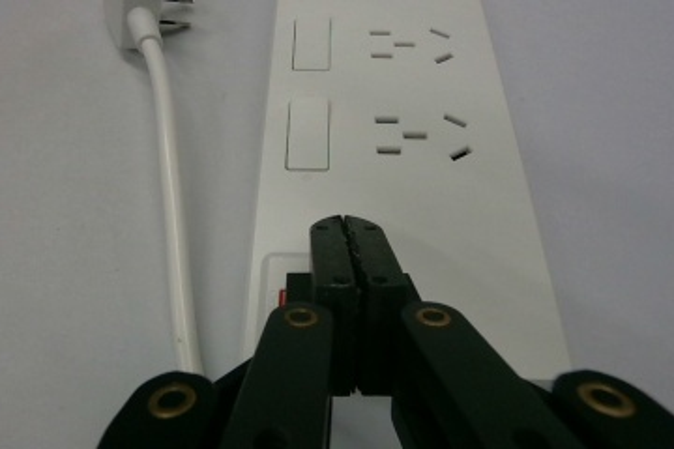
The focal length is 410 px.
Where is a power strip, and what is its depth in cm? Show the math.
Location: (390, 150)
Opposite edges: (260, 169), (527, 191)
Size in the image = √((527 - 260)² + (191 - 169)²) = 268 px
True size ≈ 8.3 cm
Distance from the camera = focal length × true size / size in the image = 410 × 8.3 / 268 = 12.7 cm
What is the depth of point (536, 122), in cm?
17.0
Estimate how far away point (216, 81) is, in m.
0.18
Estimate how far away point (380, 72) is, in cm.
14.8
